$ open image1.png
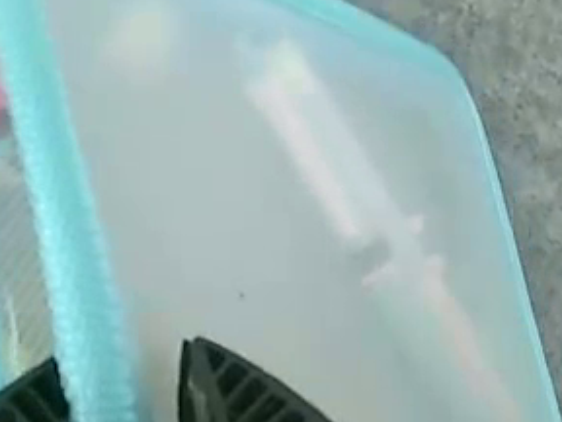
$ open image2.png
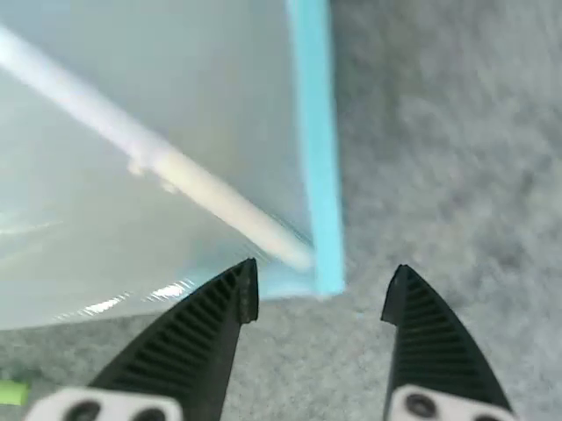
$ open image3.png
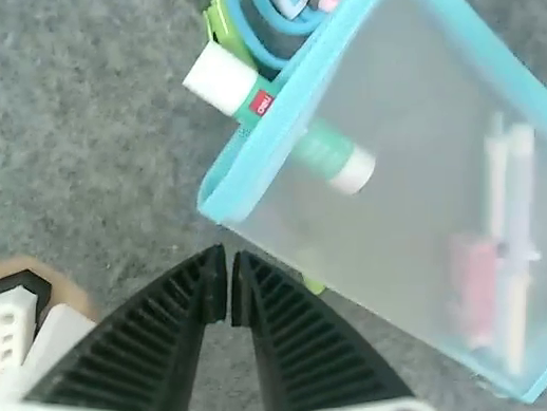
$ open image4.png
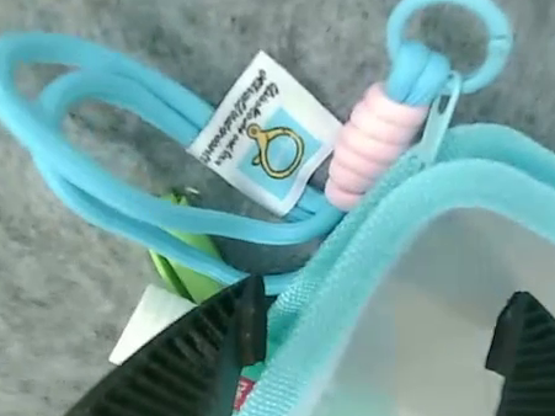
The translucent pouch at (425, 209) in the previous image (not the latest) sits twenty-two centimetres from the camera.
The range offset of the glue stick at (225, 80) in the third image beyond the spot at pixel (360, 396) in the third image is nine centimetres.
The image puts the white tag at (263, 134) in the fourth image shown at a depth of thirteen centimetres.
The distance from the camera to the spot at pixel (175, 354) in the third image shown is ten centimetres.
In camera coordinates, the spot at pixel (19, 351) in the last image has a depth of sixteen centimetres.
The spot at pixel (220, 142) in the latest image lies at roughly thirteen centimetres from the camera.
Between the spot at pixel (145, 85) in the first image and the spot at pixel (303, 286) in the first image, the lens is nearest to the spot at pixel (145, 85) in the first image.
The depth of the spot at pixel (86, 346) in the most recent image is sixteen centimetres.
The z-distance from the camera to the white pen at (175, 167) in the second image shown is fifteen centimetres.
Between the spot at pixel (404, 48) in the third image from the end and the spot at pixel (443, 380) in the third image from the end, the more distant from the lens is the spot at pixel (404, 48) in the third image from the end.
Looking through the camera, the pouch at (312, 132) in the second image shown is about fifteen centimetres away.
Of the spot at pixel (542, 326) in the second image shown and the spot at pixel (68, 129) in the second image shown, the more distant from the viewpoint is the spot at pixel (542, 326) in the second image shown.
